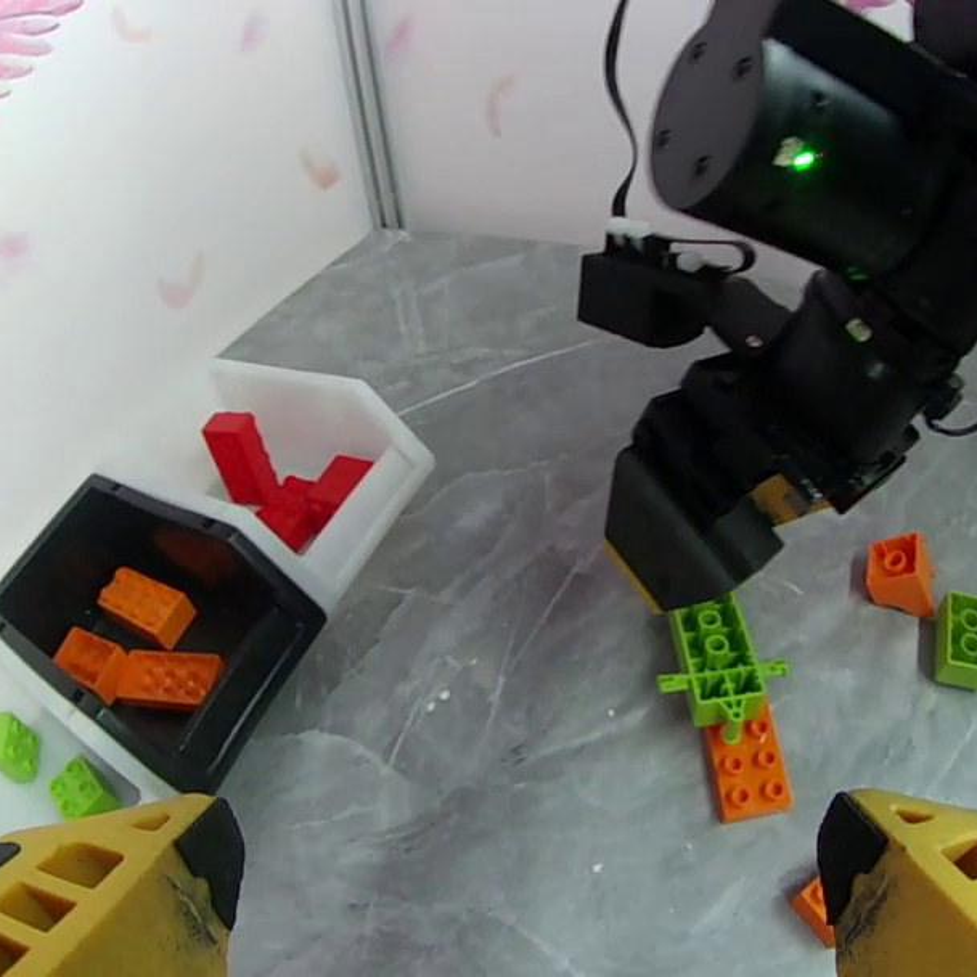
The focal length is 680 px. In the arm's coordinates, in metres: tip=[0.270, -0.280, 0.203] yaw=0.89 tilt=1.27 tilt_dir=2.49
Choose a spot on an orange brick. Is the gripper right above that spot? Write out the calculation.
Orange brick: pixel (746, 764)
Going straight down, the gripper lands at: (581, 964)
Error right in the image ≈ 0.076 m
Error up in the image ≈ 0.084 m
Image right, in the arm's axes = (cos(yaw), sin(yaw)) = (cos(0.89), sin(0.89)) = (0.629, 0.777)
Image up, in the arm's axes = (-sin(yaw), cos(yaw)) = (-0.777, 0.629)
Move = error right · image right + error up · image up = 0.076 · (0.629, 0.777) + 0.084 · (-0.777, 0.629) = (-0.017, 0.112) m
Goal = tip + move = (0.270, -0.280) + (-0.017, 0.112) = (0.253, -0.168) m
Distance to move = √((-0.017)² + 0.112²) = 0.113 m
Lined up (within 0.02 m)? 0.113 ≥ 0.02, so no
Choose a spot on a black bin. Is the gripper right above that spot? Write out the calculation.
Black bin: pixel (272, 641)
Going straight down, the gripper lands at: (581, 964)
Error right in the image ≈ -0.145 m
Error up in the image ≈ 0.142 m
Image right, in the arm's axes = (cos(yaw), sin(yaw)) = (cos(0.89), sin(0.89)) = (0.629, 0.777)
Image up, in the arm's axes = (-sin(yaw), cos(yaw)) = (-0.777, 0.629)
Move = error right · image right + error up · image up = -0.145 · (0.629, 0.777) + 0.142 · (-0.777, 0.629) = (-0.202, -0.023) m
Goal = tip + move = (0.270, -0.280) + (-0.202, -0.023) = (0.068, -0.303) m
Distance to move = √((-0.202)² + (-0.023)²) = 0.203 m
Lined up (within 0.02 m)? 0.203 ≥ 0.02, so no
